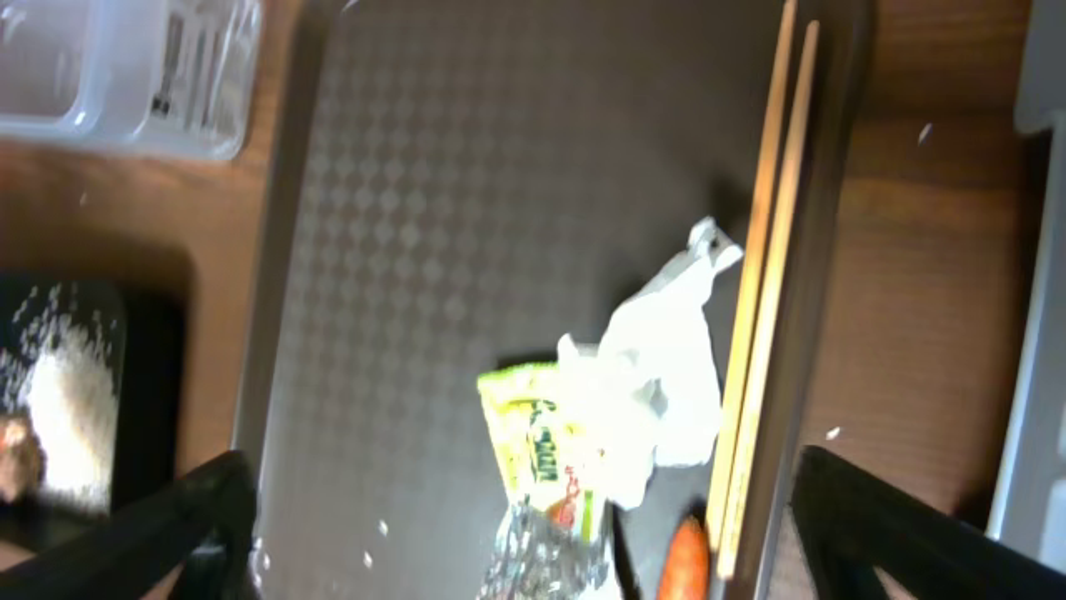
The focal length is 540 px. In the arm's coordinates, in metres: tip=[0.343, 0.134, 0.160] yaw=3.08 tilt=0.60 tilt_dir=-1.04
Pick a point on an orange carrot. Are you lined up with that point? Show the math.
Orange carrot: at (687, 569)
Where the gripper would land if it went straight down: (649, 400)
Gap right in the image ≈ 0.014 m
Gap up in the image ≈ -0.071 m
Image right, in the arm's axes = (cos(yaw), sin(yaw)) = (cos(3.08), sin(3.08)) = (-0.998, 0.062)
Image up, in the arm's axes = (-sin(yaw), cos(yaw)) = (-0.062, -0.998)
Move = gap right × image right + gap up × image up = 0.014 × (-0.998, 0.062) + (-0.071) × (-0.062, -0.998) = (-0.010, 0.072) m
Target = tip + move = (0.343, 0.134) + (-0.010, 0.072) = (0.333, 0.206) m
Length of the move = √((-0.010)² + 0.072²) = 0.073 m
Lined up (within 0.02 m)? 0.073 ≥ 0.02, so no
